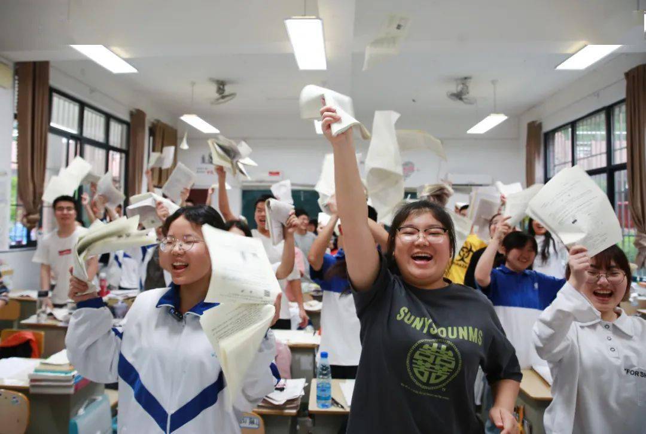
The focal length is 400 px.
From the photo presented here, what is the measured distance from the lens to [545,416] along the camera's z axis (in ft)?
4.97

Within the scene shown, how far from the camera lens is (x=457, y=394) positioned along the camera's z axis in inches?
40.7

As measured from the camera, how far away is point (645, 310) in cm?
414

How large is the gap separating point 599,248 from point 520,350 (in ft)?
4.13

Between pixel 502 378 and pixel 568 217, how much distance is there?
0.59 metres

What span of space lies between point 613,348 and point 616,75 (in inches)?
232

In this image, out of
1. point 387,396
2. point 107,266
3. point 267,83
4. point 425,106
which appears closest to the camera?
point 387,396

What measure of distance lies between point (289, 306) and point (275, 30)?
297 centimetres

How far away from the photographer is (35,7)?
425 cm

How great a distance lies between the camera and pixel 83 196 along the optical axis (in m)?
3.88

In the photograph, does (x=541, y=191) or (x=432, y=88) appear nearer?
(x=541, y=191)

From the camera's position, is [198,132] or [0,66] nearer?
[0,66]

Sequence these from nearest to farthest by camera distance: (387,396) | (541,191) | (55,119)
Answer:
(387,396), (541,191), (55,119)

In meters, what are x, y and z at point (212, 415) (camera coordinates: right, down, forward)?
(-0.32, 0.57, 1.14)

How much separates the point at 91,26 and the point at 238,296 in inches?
184

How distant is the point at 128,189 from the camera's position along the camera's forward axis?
23.8 feet

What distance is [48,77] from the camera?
5172 mm

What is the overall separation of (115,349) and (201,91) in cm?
679

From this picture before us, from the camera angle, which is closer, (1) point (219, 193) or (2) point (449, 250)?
(2) point (449, 250)

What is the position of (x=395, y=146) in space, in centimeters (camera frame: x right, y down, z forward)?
(29, -28, 158)

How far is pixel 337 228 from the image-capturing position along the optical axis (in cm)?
243

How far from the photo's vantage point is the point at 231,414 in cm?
118

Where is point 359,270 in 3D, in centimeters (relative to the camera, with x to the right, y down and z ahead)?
(10, 14, 105)
